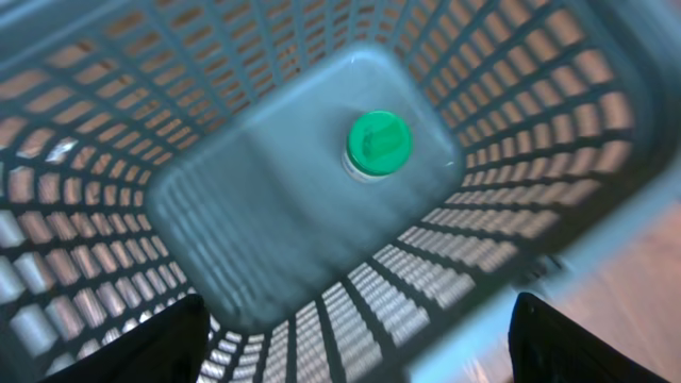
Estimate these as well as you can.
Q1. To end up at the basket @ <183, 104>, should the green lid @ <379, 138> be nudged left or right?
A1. left

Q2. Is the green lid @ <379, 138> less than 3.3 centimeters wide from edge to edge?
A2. No.

